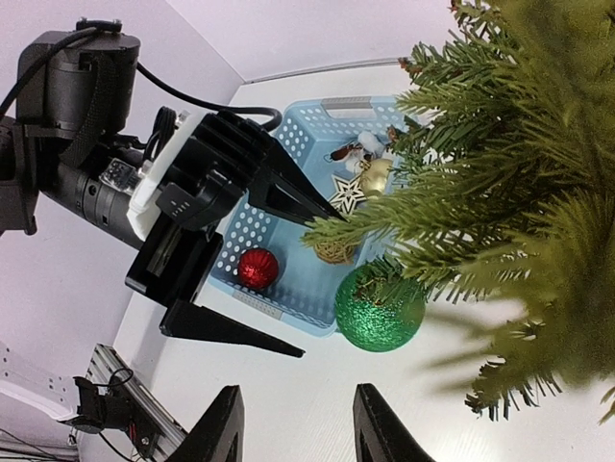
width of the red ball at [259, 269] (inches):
2
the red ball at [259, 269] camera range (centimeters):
43
